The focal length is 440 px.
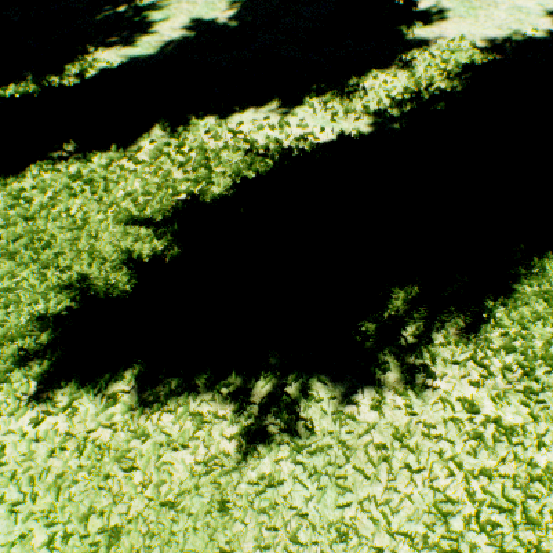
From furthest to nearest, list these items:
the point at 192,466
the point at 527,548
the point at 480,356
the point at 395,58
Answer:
the point at 395,58 > the point at 480,356 > the point at 192,466 > the point at 527,548

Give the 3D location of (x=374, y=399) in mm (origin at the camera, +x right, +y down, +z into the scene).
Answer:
(767, 959, 3370)

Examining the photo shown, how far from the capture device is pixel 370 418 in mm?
3316

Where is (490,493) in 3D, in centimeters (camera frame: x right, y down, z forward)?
(142, 144, 282)

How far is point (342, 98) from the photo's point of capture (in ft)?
21.5

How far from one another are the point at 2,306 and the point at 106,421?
174 cm

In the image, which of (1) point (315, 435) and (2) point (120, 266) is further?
(2) point (120, 266)

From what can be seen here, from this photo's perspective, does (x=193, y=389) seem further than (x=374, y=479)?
Yes

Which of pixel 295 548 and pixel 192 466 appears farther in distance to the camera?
pixel 192 466

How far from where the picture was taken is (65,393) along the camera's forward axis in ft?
12.3

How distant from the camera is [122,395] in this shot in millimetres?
3667

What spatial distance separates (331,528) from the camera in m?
2.87

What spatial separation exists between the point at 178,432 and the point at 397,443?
1.67m

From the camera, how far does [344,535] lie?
2.81m

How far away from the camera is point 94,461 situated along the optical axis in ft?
10.9

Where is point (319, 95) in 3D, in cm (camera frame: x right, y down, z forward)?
(66, -271, 672)

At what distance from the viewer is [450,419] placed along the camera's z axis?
3.18m

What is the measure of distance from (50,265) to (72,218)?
0.71m

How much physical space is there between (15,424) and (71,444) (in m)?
0.54

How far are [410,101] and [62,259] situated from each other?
499 cm

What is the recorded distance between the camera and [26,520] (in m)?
3.15

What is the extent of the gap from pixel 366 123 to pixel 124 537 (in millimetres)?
5463

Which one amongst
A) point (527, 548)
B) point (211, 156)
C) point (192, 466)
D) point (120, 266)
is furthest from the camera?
point (211, 156)
